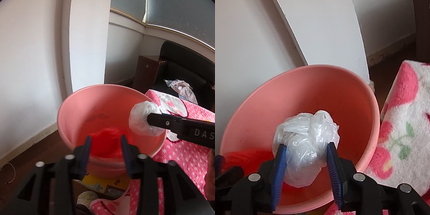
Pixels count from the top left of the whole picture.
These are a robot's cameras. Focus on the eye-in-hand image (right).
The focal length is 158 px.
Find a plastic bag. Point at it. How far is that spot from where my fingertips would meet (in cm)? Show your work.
Where the fingertips would meet: at (307, 150), depth: about 12.9 cm
Plastic bag: at (308, 143), depth: about 11.4 cm
Forward = object depth - fingertip depth = 11.4 - 12.9 = -1.5 cm
Right of the fingertips: about 0.0 cm
Down from the fingertips: about -1.0 cm
Straight-line distance = sqrt(forward^2 + right^2 + down^2) = sqrt((-1.5)^2 + 0.0^2 + (-1.0)^2) = 1.8 cm
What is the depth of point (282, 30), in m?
0.604
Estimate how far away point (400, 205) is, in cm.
5.3
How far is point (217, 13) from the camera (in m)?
0.466
